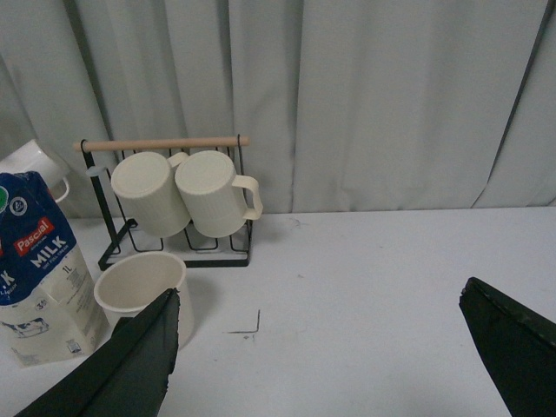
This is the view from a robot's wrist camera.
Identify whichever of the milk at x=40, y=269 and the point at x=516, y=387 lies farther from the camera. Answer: milk at x=40, y=269
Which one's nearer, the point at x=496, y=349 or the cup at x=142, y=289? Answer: point at x=496, y=349
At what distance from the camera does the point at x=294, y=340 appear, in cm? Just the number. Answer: 39.5
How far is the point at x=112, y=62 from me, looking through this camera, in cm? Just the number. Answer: 49.6
